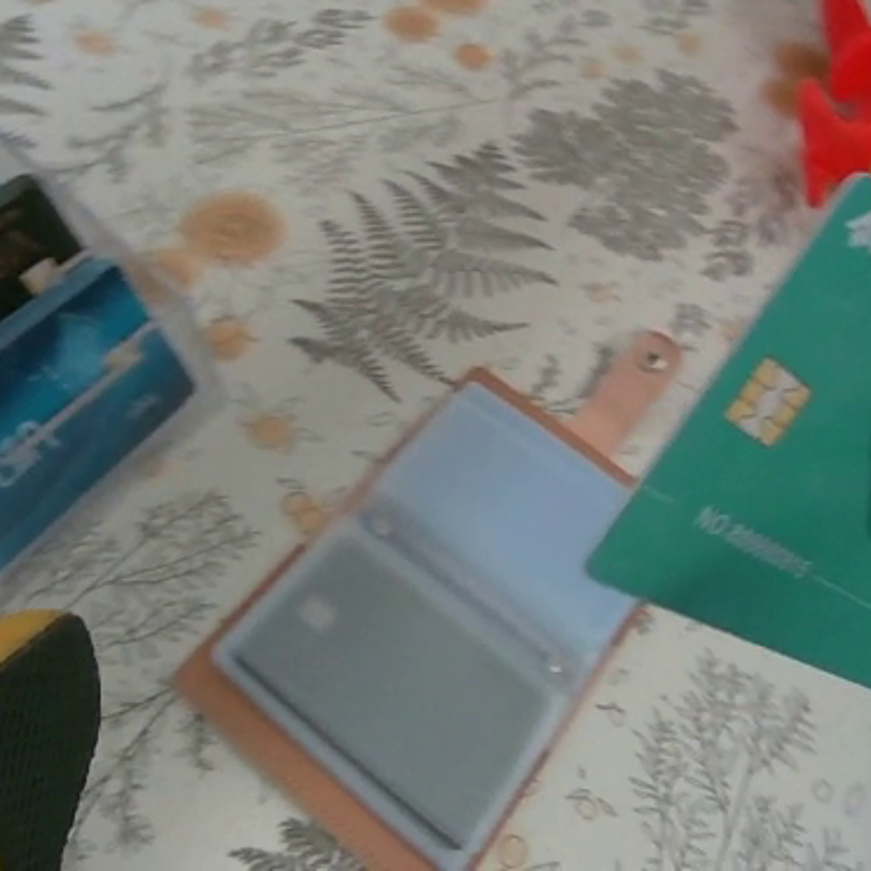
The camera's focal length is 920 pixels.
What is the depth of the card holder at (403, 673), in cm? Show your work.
Real size ≈ 10.1 cm
Edge pixels: (375, 468), (591, 679)
Size in pixels = √((591 − 375)² + (679 − 468)²) = 302 px
Depth = focal length × real size / size in pixels = 920 × 10.1 / 302 = 30.8 cm
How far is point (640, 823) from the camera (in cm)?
28.2
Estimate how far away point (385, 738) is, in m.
0.271
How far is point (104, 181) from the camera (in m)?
0.386
